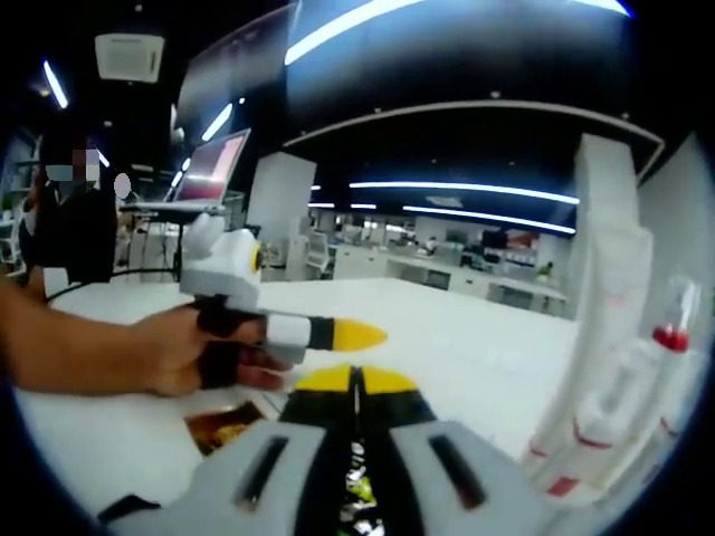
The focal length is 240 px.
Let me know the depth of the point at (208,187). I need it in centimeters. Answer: 57.2
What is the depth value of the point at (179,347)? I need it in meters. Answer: 0.131
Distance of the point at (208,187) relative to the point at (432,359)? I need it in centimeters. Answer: 71.5
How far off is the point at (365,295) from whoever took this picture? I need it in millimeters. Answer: 654
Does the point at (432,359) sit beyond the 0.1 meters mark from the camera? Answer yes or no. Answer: Yes
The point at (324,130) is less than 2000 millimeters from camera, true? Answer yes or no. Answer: No
